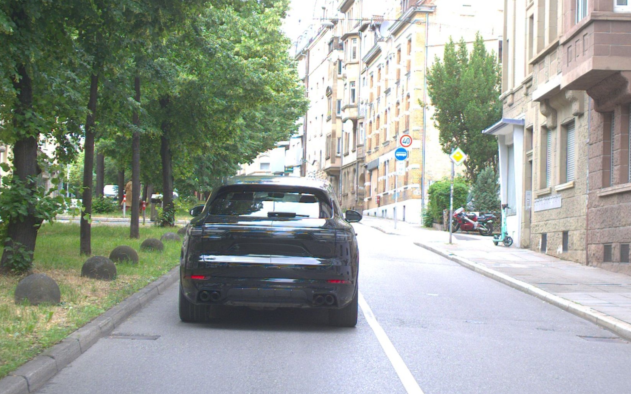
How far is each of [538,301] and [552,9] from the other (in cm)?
1392

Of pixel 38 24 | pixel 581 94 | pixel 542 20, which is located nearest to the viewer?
pixel 38 24

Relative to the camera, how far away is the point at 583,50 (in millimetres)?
27115

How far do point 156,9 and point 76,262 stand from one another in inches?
205

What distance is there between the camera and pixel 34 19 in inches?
673

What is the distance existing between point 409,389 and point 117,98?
628 inches

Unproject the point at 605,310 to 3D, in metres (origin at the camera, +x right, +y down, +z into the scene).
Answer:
(3.96, 1.54, 18.01)

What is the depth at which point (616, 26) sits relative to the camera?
25.0 meters

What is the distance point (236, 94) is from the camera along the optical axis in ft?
121

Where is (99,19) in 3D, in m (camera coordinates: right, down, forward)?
(-2.77, -2.26, 16.88)

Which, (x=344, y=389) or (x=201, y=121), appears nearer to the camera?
(x=344, y=389)

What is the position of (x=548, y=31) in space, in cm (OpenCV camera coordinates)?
(580, -410, 3291)

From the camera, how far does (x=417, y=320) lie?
53.1ft

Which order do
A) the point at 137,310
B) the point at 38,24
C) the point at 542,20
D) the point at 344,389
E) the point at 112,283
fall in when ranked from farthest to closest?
the point at 542,20 > the point at 112,283 > the point at 38,24 > the point at 137,310 > the point at 344,389

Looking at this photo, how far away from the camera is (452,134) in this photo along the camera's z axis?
6294 cm

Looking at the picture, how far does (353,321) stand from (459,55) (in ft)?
163

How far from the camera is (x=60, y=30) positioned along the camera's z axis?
57.7 ft

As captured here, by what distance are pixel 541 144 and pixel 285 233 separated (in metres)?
24.8

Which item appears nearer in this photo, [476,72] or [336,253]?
[336,253]

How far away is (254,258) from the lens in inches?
521

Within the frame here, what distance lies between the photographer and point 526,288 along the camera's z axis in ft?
76.4

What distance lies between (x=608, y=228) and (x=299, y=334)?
15.4m

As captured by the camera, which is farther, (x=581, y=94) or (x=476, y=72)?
(x=476, y=72)
